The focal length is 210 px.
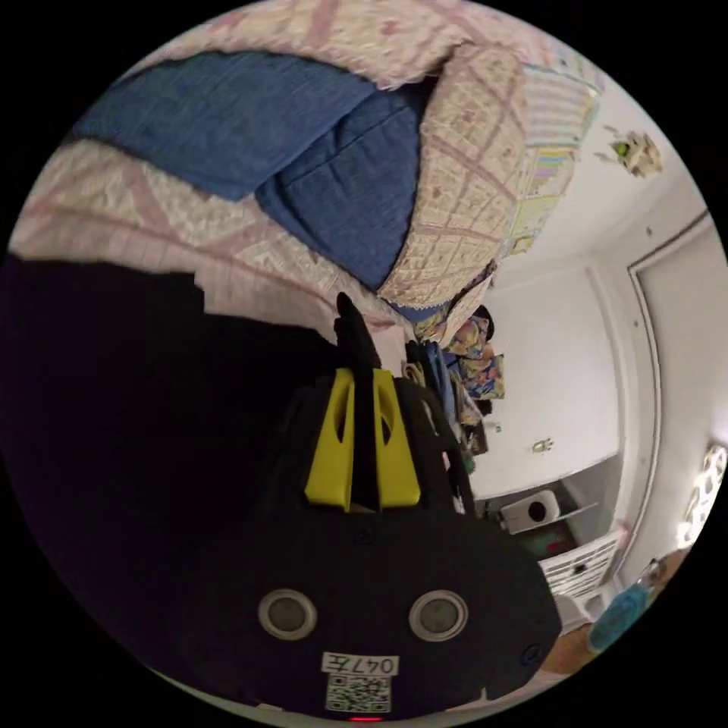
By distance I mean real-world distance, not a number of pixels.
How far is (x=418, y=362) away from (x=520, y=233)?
217.9cm

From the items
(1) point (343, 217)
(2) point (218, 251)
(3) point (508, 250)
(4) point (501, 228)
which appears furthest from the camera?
(3) point (508, 250)

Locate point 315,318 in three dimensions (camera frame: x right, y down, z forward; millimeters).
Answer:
(-106, -108, 430)

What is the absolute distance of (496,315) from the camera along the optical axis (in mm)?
3216

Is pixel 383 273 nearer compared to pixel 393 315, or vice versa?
pixel 383 273

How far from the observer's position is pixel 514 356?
3141 mm

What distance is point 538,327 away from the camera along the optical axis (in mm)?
2909

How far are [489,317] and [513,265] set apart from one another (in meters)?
0.944

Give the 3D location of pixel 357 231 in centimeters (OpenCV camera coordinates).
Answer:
(-2.1, -34.1, 46.5)

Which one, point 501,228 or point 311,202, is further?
point 501,228

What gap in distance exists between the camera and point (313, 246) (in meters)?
0.494

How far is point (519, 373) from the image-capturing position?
3.122 metres

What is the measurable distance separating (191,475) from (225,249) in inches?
12.45

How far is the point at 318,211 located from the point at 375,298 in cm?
58.7

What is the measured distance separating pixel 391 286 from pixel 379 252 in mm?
208

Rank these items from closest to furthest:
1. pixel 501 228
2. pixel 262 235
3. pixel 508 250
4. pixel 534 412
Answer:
pixel 262 235
pixel 501 228
pixel 508 250
pixel 534 412

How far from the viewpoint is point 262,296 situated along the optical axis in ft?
1.021

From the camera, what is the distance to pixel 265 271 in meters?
0.336

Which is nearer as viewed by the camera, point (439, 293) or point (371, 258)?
point (371, 258)

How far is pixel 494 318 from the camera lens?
127.42 inches

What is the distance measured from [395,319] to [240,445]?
1068mm

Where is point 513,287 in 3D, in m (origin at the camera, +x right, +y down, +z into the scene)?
(2.554, -1.416, 3.017)

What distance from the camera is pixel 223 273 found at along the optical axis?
0.813 ft
